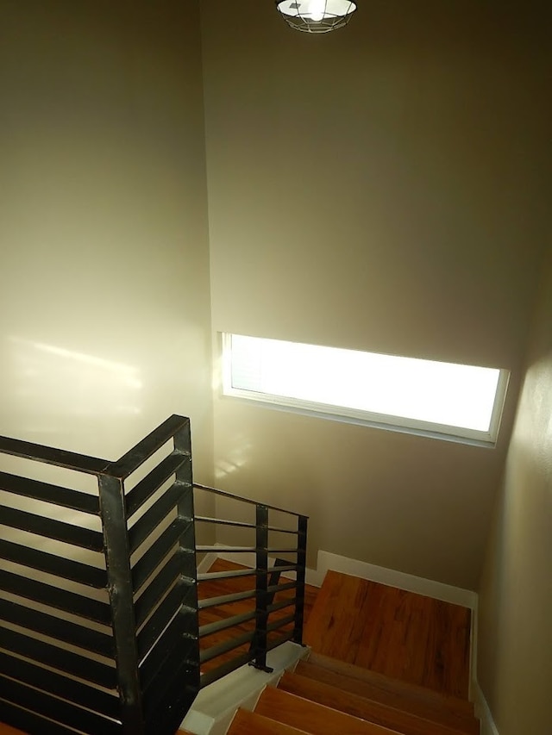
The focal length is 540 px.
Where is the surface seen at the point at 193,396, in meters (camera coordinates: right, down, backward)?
(-0.53, 0.19, -3.50)

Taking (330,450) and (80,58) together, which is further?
(330,450)

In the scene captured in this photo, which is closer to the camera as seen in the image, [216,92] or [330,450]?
[216,92]

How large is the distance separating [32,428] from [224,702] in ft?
4.10

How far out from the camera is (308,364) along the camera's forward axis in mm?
3582

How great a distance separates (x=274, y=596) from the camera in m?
3.70

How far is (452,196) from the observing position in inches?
111

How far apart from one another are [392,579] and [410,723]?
130 cm

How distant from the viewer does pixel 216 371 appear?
3.72 meters

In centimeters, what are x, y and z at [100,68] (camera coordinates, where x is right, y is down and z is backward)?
(-72, -123, -222)

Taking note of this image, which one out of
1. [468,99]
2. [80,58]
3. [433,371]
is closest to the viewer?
[80,58]

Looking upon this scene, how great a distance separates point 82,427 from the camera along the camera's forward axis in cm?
244

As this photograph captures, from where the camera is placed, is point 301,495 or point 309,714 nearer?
point 309,714

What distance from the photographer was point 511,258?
2811 millimetres

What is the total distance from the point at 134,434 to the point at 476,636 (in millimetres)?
2426

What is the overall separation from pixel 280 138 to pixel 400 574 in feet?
9.73

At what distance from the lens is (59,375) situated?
2252 millimetres

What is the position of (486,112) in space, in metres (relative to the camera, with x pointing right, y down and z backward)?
(1.02, -1.24, -2.62)

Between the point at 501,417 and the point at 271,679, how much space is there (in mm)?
1871

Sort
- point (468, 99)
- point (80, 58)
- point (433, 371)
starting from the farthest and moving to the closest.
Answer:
point (433, 371), point (468, 99), point (80, 58)

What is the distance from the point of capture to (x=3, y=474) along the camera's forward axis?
1329 millimetres

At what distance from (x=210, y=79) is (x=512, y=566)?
2976 mm

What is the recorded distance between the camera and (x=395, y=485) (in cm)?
354
